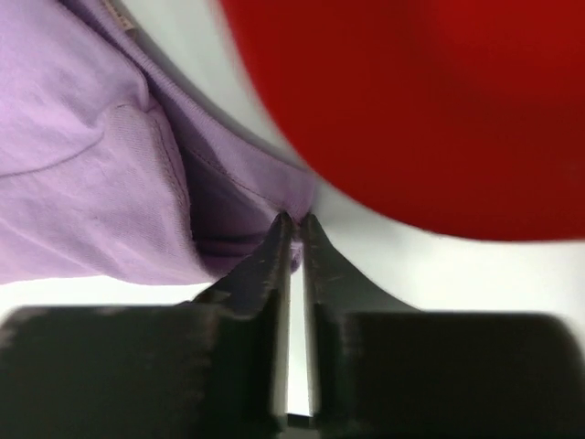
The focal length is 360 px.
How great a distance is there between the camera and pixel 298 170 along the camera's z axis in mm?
147

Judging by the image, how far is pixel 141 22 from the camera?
127 mm

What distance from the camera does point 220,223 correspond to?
0.552 ft

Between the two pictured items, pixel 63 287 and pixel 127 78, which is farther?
pixel 63 287

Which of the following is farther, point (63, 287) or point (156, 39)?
point (63, 287)

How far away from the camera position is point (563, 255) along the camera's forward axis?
0.435 ft

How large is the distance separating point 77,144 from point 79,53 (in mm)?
39

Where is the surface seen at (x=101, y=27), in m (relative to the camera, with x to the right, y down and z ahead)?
(-0.069, -0.069, 0.129)

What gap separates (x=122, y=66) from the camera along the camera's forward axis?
136 millimetres

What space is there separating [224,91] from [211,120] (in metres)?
0.015

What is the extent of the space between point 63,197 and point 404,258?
0.537ft

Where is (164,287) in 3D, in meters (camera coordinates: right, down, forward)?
(-0.071, 0.037, 0.197)

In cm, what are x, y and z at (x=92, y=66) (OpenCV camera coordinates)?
(-7.7, -5.9, 13.7)

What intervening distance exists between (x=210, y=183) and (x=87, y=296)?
125 millimetres

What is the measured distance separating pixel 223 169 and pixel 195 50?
4.8cm

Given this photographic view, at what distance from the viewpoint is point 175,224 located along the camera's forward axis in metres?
0.162

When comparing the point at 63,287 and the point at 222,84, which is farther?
the point at 63,287

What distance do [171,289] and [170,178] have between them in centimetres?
7.3

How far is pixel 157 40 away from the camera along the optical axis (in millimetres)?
129

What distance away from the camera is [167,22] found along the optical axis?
125 millimetres

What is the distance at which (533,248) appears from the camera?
0.441ft
